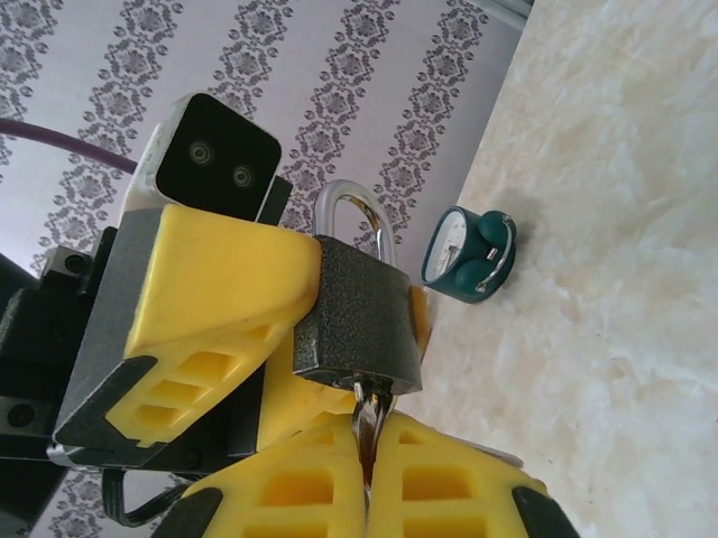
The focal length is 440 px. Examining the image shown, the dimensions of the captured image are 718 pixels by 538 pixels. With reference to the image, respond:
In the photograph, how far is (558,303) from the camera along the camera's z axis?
0.326 meters

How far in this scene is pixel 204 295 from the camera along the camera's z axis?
0.084m

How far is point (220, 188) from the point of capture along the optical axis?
16.6 centimetres

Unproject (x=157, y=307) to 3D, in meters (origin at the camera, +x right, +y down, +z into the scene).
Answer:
(-0.038, 0.006, 0.084)

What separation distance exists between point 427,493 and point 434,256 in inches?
15.17

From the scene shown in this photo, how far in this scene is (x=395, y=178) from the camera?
667mm

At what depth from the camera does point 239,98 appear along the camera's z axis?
0.619 meters

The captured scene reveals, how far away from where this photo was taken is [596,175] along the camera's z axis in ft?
1.105

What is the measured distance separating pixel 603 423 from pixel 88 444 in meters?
0.256

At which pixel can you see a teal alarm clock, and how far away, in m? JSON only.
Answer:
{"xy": [469, 256], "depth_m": 0.394}

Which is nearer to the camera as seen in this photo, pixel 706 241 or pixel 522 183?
pixel 706 241

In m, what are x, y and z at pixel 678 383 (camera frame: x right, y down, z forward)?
(0.158, 0.055, 0.217)

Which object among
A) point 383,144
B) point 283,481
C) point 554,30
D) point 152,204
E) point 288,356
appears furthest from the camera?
point 383,144

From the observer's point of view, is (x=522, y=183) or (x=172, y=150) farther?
(x=522, y=183)

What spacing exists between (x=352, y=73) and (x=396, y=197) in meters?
0.191

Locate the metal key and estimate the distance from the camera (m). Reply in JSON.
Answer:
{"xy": [368, 417], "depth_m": 0.086}

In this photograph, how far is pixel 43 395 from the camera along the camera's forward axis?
12.1 centimetres

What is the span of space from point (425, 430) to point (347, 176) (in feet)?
1.972

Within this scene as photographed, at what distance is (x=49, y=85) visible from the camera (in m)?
0.575
